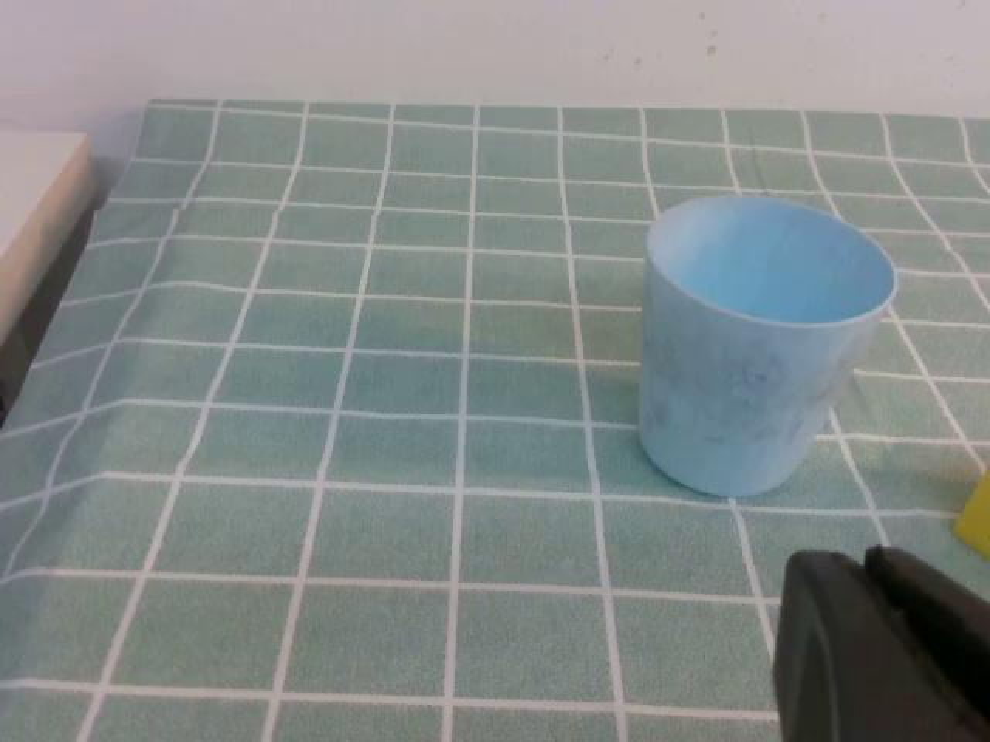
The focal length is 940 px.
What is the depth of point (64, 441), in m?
0.338
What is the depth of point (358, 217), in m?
0.459
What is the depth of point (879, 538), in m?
0.328
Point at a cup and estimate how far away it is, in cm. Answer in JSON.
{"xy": [761, 364], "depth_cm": 29.6}
